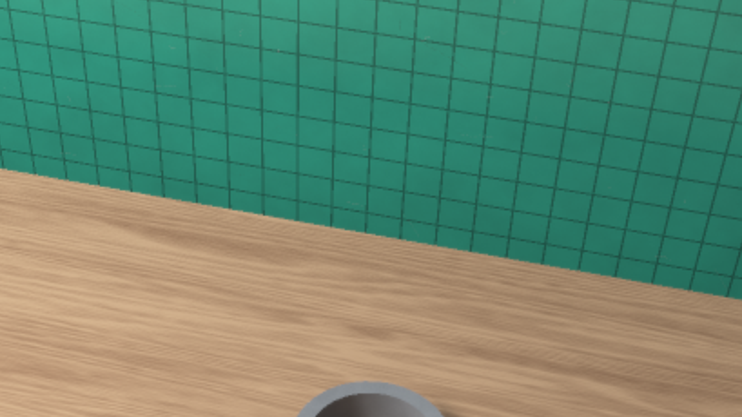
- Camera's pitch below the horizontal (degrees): 42°
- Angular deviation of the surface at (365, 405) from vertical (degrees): 0°
